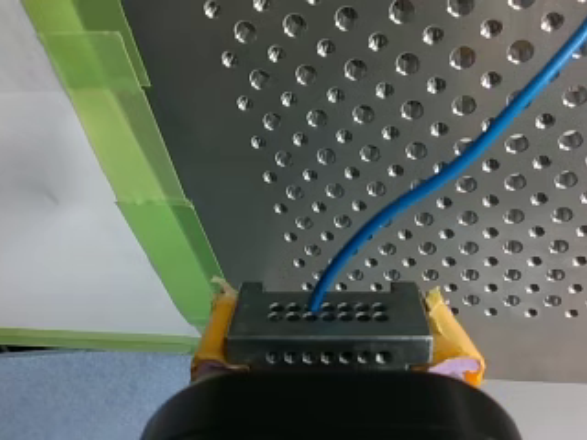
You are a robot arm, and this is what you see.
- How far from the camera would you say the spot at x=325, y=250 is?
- 29.4 centimetres.
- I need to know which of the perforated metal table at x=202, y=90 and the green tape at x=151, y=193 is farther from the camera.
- The green tape.
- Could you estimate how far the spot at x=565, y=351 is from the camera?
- 31.1 centimetres.
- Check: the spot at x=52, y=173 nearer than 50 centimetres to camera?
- Yes.
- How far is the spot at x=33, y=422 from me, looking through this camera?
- 48.5 centimetres.
